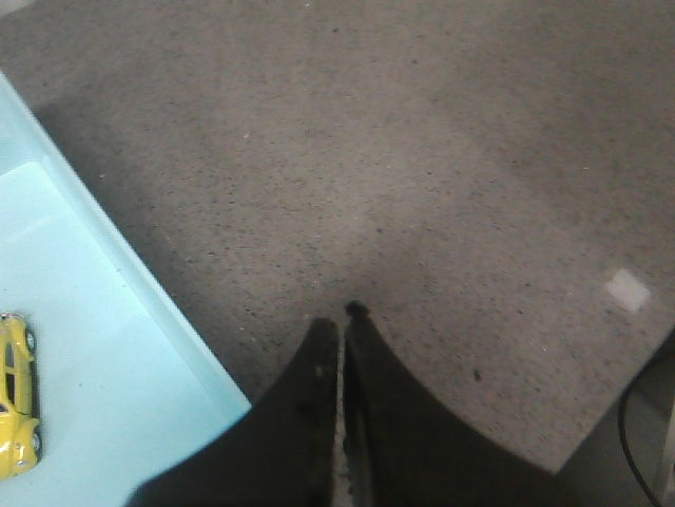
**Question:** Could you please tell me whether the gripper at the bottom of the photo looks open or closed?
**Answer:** It looks closed.

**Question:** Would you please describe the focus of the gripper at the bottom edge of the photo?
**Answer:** The gripper looks dark and blurry, as it is out of focus.

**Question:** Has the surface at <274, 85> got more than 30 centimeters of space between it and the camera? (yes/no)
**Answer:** yes

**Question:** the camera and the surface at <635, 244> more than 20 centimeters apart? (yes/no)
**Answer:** yes

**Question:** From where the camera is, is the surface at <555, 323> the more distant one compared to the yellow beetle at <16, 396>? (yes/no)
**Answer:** yes

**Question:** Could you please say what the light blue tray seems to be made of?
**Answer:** It seems to be plastic.

